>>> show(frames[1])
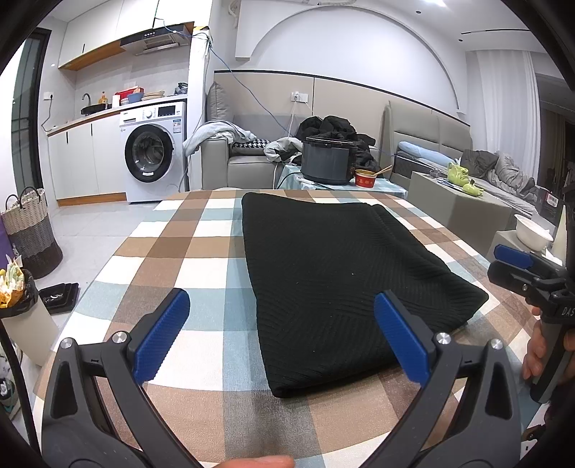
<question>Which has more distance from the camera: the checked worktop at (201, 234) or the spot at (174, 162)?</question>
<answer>spot at (174, 162)</answer>
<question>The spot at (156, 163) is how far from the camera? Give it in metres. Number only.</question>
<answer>1.84</answer>
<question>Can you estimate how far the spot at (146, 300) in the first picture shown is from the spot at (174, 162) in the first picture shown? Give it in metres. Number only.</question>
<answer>1.95</answer>
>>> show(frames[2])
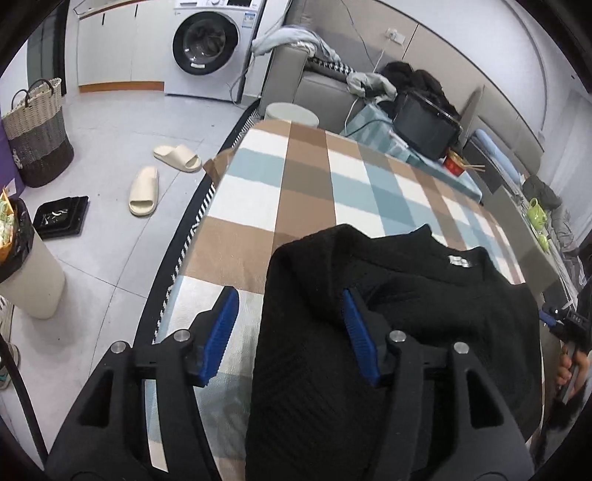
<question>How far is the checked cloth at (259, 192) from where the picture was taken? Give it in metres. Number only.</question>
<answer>0.27</answer>
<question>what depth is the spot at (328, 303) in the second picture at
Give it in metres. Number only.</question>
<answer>0.16</answer>
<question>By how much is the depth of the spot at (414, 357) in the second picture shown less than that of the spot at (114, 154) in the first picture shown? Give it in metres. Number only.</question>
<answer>1.70</answer>
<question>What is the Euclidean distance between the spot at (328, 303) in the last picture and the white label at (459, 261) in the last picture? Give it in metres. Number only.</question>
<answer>0.28</answer>
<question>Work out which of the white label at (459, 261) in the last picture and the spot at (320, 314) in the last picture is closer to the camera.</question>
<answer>spot at (320, 314) in the last picture</answer>
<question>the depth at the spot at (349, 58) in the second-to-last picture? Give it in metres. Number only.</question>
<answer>2.11</answer>
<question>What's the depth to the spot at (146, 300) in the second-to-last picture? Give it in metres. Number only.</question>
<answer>0.22</answer>
